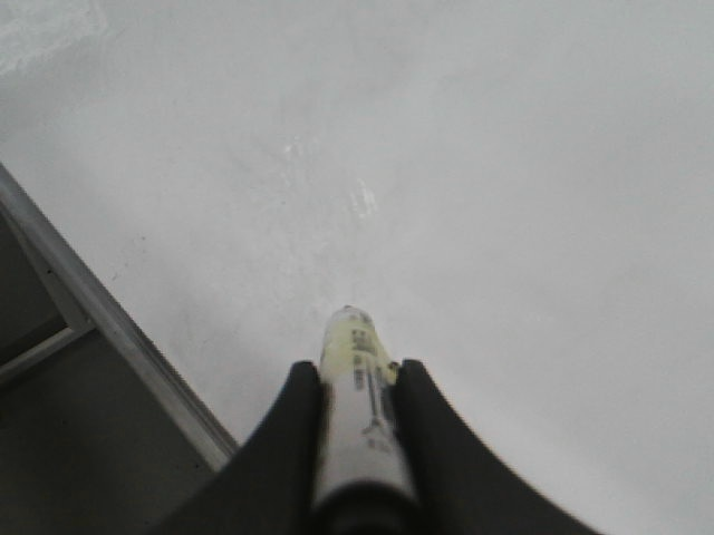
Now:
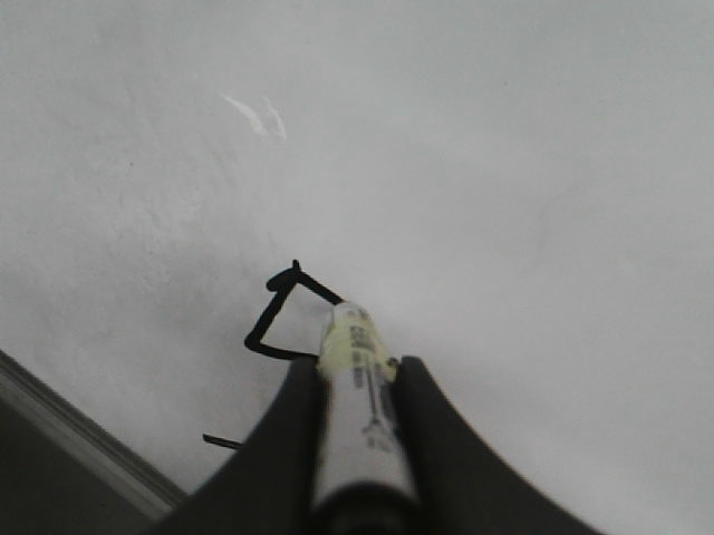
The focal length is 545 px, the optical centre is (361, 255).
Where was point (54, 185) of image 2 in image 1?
[222, 220]
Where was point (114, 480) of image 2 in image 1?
[216, 458]
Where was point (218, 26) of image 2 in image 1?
[365, 122]
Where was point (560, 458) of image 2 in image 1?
[588, 494]
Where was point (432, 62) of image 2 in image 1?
[519, 165]
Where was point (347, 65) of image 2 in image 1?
[455, 159]
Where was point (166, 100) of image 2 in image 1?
[318, 169]
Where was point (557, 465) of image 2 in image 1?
[585, 500]
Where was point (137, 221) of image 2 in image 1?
[278, 253]
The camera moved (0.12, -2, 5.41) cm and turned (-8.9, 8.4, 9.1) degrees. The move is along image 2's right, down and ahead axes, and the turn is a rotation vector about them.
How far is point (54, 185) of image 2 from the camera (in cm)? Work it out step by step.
Match in image 1: (222, 220)
Lens distortion: small
Without the rotation = (222, 220) rotated by (8.9, -8.4, -9.1) degrees = (118, 161)
Shift in x = 118 - 54 = 64 px
Pixels from centre = 118 - 361 = -243 px
Depth = (focal length × move right - pixels from centre × move ahead) / shift = (545 × 0.12 - (-243) × 5.41) / 64 = (65.4 - (-1314.63)) / 64 = 1380.03 / 64 = 21.6 cm
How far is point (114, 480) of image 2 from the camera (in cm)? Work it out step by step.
Match in image 1: (216, 458)
Lens distortion: small
Without the rotation = (216, 458) rotated by (8.9, -8.4, -9.1) degrees = (164, 400)
Shift in y = 400 - 480 = -80 px
Pixels from centre = 400 - 255 = 145 px
Depth = (focal length × move down - pixels from centre × move ahead) / shift = (545 × (-2) - 145 × 5.41) / (-80) = (-1090 - 784.45) / (-80) = -1874.45 / (-80) = 23.4 cm
